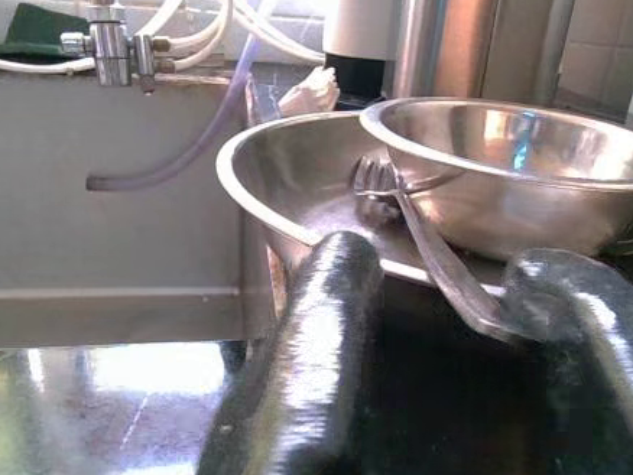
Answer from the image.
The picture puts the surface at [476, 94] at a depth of 365 mm.
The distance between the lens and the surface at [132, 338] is 550 mm.
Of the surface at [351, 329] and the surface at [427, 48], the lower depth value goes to the surface at [351, 329].
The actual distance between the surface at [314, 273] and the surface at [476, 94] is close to 316 mm.
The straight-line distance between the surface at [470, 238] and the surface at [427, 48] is 204 mm.
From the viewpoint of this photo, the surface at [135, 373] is 147 mm away.
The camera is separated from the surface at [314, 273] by 83 mm.
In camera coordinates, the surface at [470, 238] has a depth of 200 mm.
